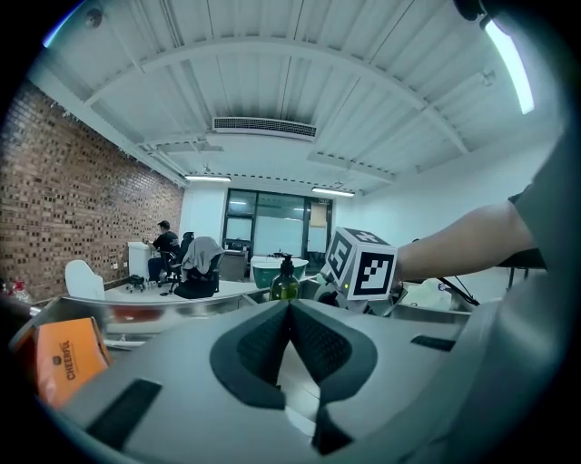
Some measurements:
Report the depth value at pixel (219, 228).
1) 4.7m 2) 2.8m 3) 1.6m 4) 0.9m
1

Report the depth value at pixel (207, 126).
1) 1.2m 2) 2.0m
2

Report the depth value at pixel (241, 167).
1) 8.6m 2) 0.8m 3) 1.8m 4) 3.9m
4

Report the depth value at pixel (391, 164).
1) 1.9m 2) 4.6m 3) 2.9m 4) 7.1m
3

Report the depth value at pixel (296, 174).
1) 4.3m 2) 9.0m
1

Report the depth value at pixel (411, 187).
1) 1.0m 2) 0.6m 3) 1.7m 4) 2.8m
4

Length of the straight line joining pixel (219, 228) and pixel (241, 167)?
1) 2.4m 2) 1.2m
1

